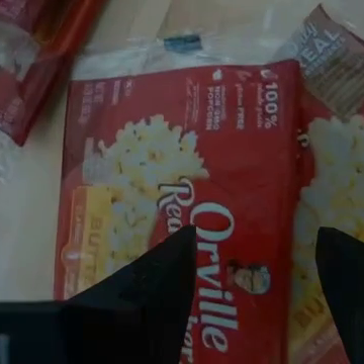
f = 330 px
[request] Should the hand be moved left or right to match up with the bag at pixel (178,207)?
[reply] Left.
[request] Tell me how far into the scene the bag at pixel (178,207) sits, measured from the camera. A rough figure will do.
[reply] 5 in.
